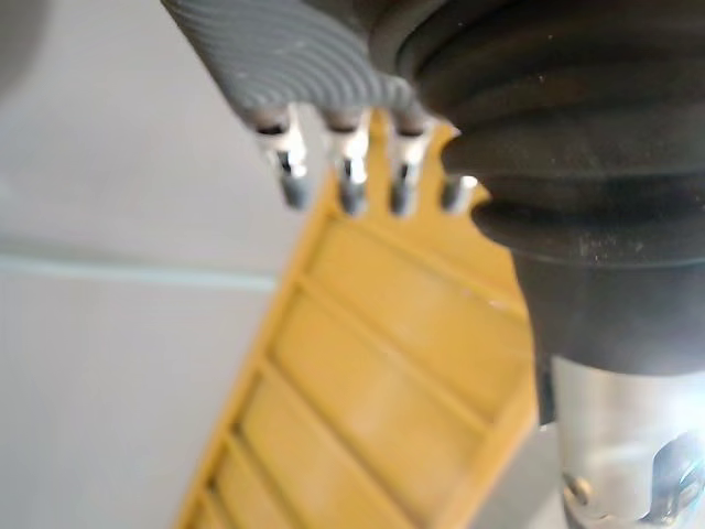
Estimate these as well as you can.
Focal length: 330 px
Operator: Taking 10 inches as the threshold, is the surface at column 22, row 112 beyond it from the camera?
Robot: yes
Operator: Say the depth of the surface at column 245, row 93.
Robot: 4.0 inches
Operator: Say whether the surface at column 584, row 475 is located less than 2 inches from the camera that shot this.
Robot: no
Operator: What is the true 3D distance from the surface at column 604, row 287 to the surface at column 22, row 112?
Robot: 32.3 inches
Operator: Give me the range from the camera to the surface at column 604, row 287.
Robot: 2.2 inches
